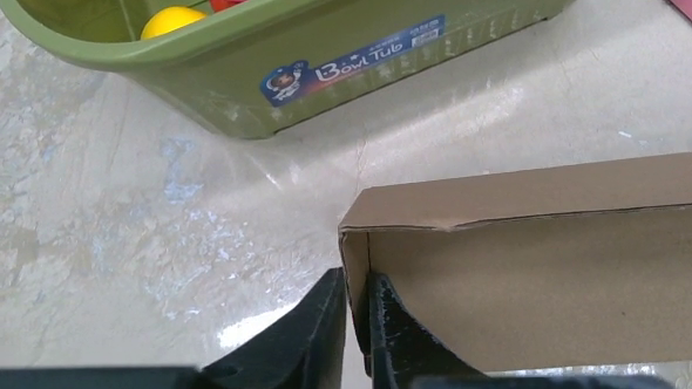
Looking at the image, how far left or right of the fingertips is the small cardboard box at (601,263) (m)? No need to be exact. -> right 0.08 m
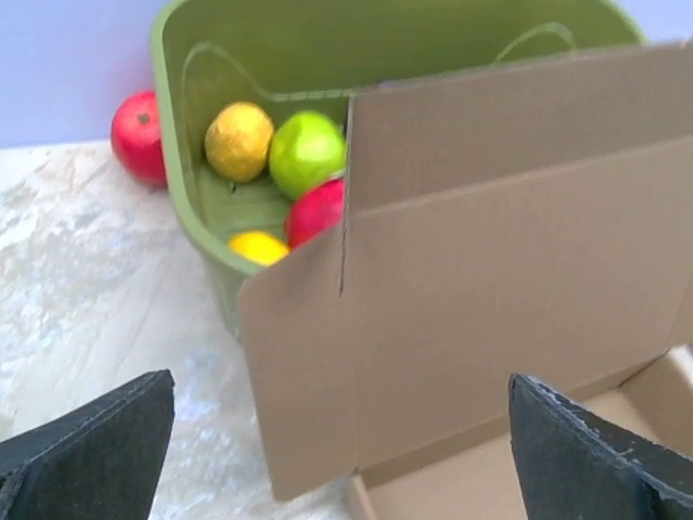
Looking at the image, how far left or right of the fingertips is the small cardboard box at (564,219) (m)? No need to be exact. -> right 0.11 m
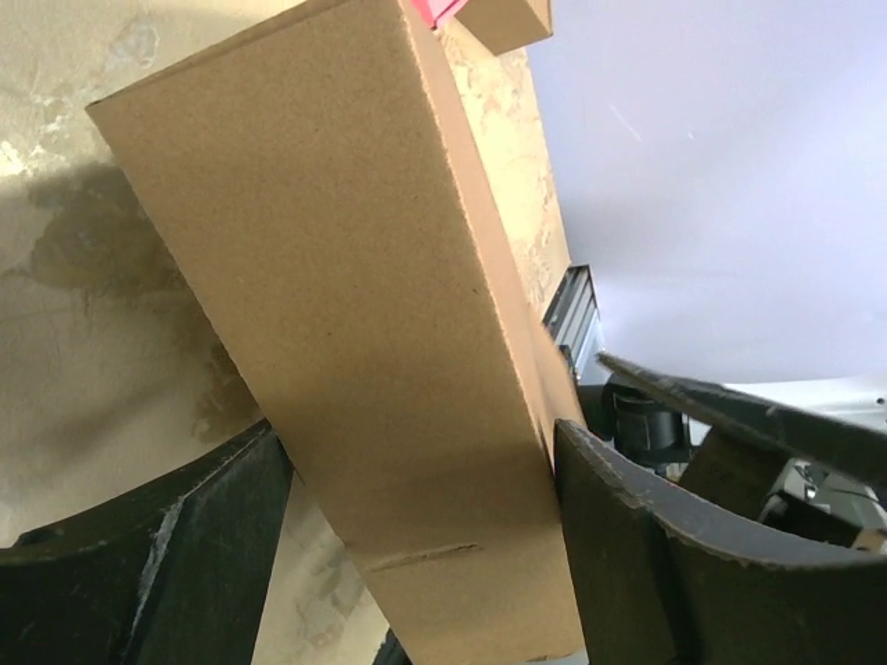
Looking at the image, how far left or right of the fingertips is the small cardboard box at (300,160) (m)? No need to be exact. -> left 0.02 m
